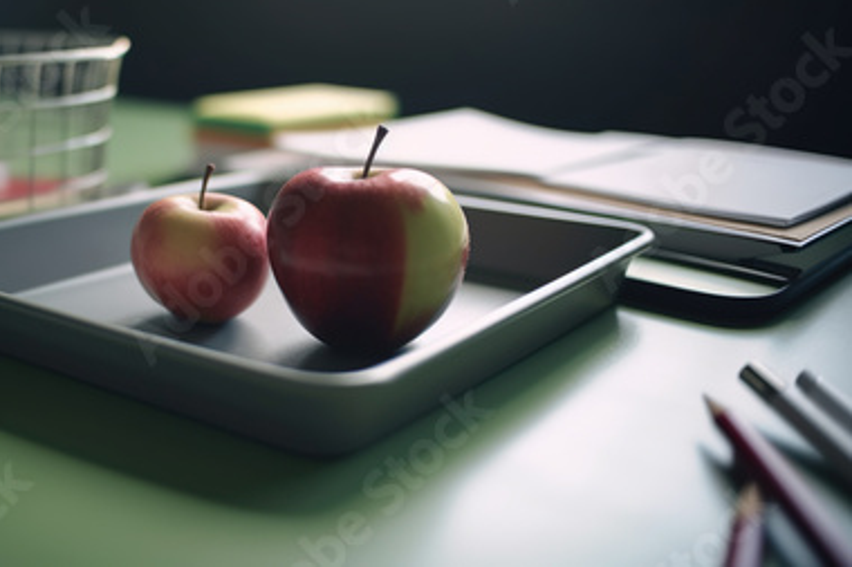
1. How far away from the viewer does point x=176, y=274 sit, in m? Tell me briefly.
Approximately 0.553 m.
2. Camera distance of the red apple located at x=366, y=252, in m? Answer in a sentence.
I'd say 0.511 m.
3. Please tell me the depth of point x=604, y=433 as seen from the camera. I need it in m. Tell me briefly.
Maybe 0.477 m.
4. Give the 3D distance separating the red apple located at x=366, y=252 and point x=176, y=274. I need it in m. Tell me briefly.
About 0.091 m apart.
5. How far does point x=84, y=263 lie from the point of view of this shot, in m? Answer in a sentence.
The camera is 0.647 m from point x=84, y=263.
6. How far back from the lens is point x=393, y=426, in m? Tell me briefly.
Approximately 0.473 m.
